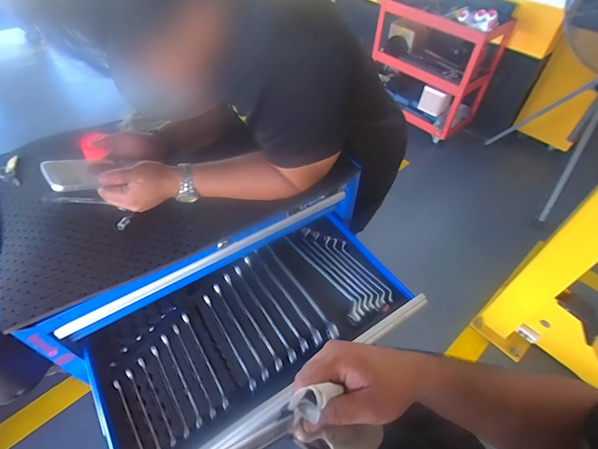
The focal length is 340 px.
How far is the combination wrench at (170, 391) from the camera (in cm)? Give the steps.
Opposite edges: (153, 345), (187, 436)
True size across the line of sight: about 17.0 cm
Size in the image = sqrt((187 - 153)^2 + (436 - 345)^2) = 97 px
Depth = focal length * true size / size in the image = 340 * 17.0 / 97 = 59.6 cm
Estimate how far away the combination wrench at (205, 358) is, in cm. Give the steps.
Opposite edges: (184, 313), (226, 407)
True size across the line of sight: about 19.0 cm
Size in the image = sqrt((226 - 184)^2 + (407 - 313)^2) = 103 px
Depth = focal length * true size / size in the image = 340 * 19.0 / 103 = 62.7 cm
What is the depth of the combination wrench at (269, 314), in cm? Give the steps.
Opposite edges: (233, 268), (295, 346)
True size across the line of sight: about 20.0 cm
Size in the image = sqrt((295 - 233)^2 + (346 - 268)^2) = 100 px
Depth = focal length * true size / size in the image = 340 * 20.0 / 100 = 68.0 cm
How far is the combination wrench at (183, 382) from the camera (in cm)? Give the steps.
Opposite edges: (164, 335), (200, 425)
True size across the line of sight: about 17.3 cm
Size in the image = sqrt((200 - 164)^2 + (425 - 335)^2) = 97 px
Depth = focal length * true size / size in the image = 340 * 17.3 / 97 = 60.6 cm
